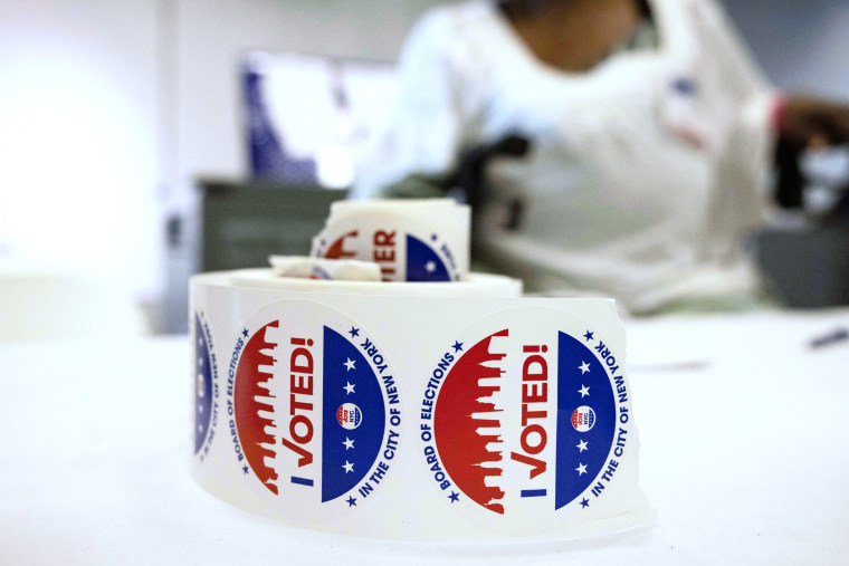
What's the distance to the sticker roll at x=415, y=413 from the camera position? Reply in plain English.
In camera coordinates, the sticker roll at x=415, y=413 has a depth of 22.4cm.
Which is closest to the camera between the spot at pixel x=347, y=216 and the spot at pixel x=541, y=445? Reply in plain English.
Weighing the spot at pixel x=347, y=216 against the spot at pixel x=541, y=445 for camera distance, the nearer is the spot at pixel x=541, y=445.
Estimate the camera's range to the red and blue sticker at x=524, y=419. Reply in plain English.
The red and blue sticker at x=524, y=419 sits 22.5cm from the camera.
